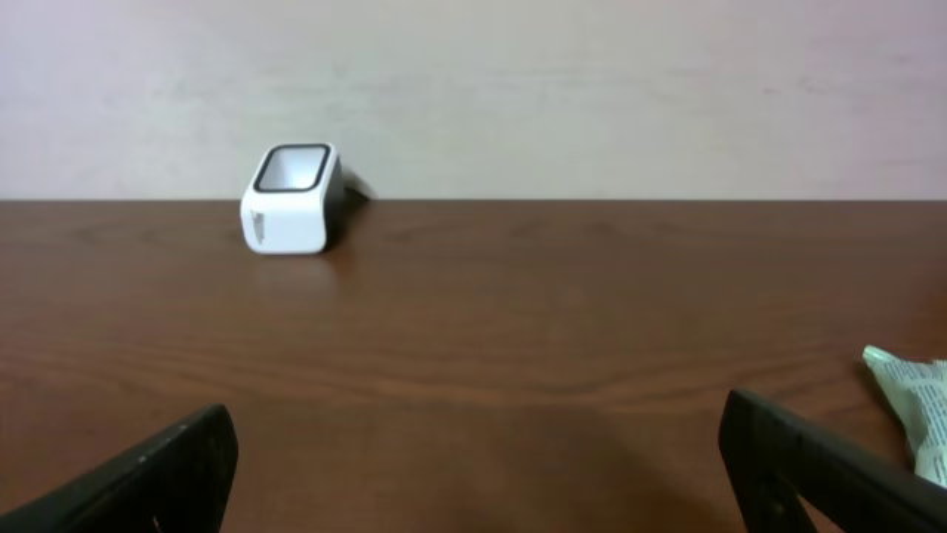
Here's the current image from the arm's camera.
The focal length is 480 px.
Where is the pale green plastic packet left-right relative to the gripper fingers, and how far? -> Right by 26.8 cm
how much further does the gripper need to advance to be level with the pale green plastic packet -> 16.3 cm
